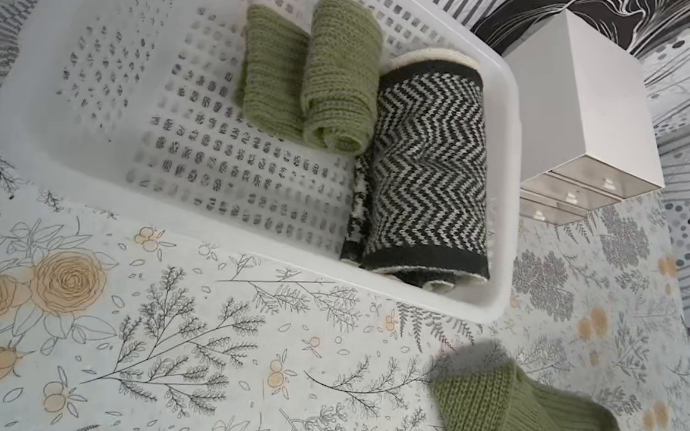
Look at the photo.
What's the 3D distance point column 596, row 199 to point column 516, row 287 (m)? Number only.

0.141

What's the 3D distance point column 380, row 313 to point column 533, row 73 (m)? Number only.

0.311

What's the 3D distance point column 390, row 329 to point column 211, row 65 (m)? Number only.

0.283

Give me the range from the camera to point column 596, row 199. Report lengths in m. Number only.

0.460

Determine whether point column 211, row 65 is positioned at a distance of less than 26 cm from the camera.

No.

